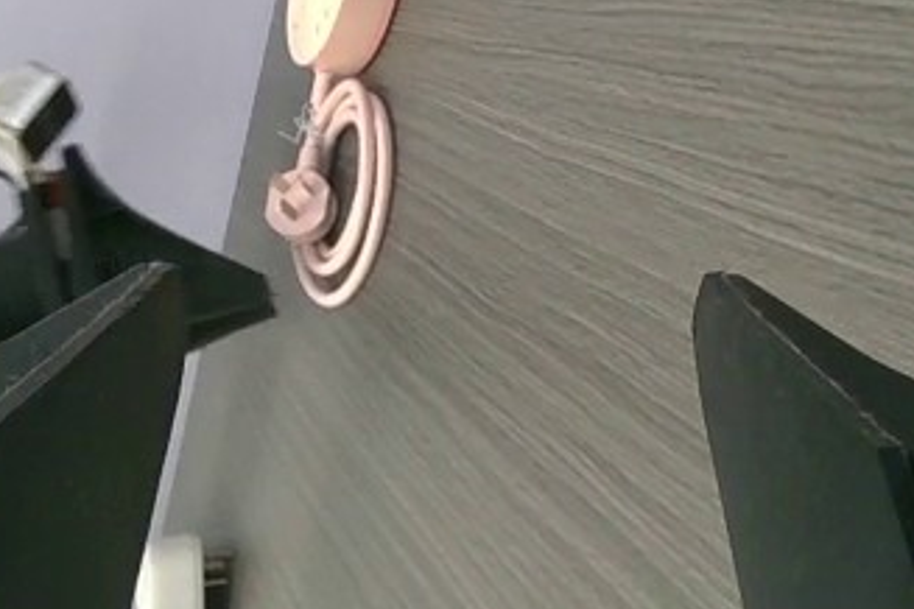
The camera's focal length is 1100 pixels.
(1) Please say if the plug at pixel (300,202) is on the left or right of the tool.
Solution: left
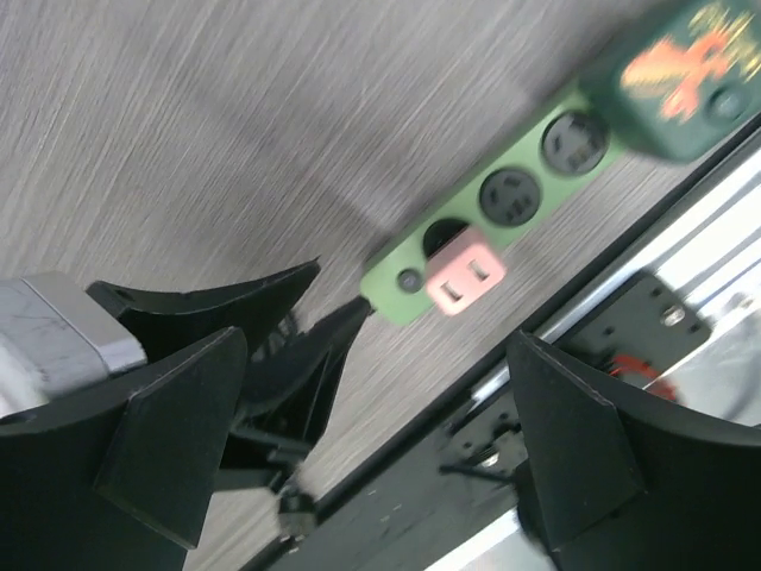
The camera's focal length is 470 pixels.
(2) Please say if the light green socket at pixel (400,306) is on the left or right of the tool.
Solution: right
